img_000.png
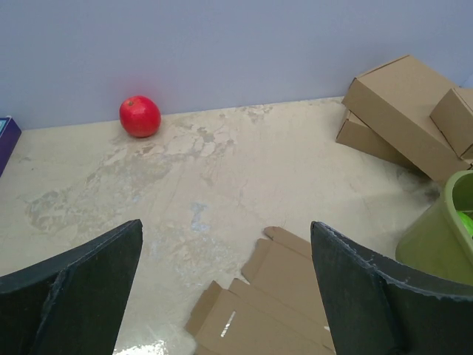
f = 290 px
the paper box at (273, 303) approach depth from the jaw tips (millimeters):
67
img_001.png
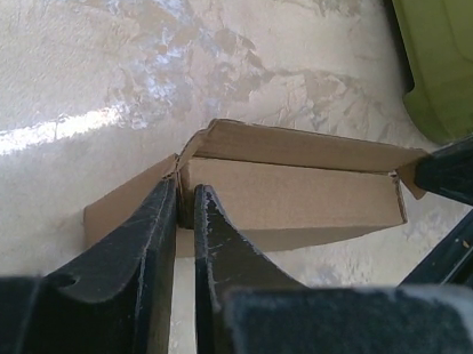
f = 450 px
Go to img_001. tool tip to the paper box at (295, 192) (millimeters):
50
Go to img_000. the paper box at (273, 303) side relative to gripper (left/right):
right
